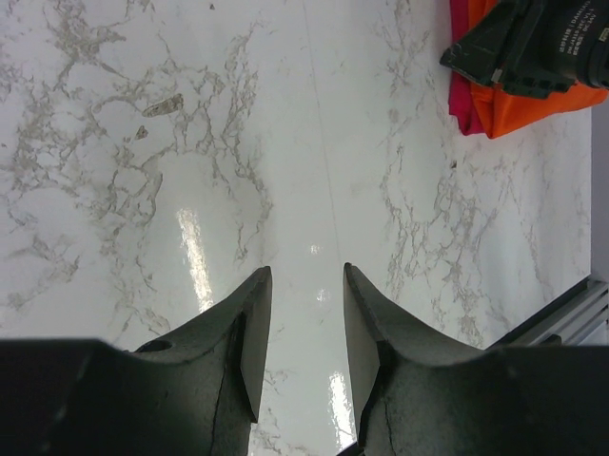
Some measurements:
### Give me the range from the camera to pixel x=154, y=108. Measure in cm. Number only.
21.8

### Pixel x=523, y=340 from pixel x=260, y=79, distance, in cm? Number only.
48.2

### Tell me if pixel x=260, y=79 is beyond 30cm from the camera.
Nope

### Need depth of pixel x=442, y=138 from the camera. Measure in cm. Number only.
36.7

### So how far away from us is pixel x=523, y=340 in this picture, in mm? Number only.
503

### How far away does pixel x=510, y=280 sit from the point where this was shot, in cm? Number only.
46.6

